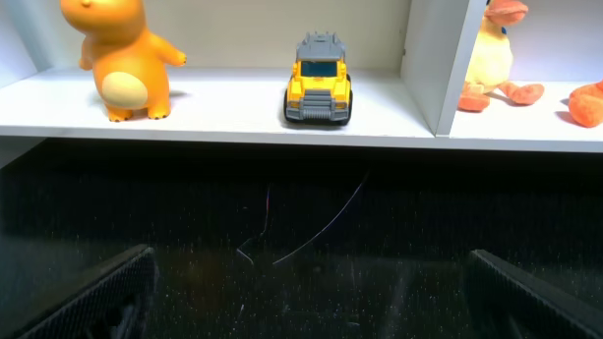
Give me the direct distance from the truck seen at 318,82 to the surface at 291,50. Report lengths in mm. About 199 mm apart.
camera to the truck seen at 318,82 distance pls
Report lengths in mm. Maybe 284 mm.
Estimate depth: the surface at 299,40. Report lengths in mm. It's roughly 448 mm from the lens.
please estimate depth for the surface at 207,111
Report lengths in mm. It's roughly 339 mm from the lens.
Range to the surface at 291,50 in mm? It's about 457 mm away.
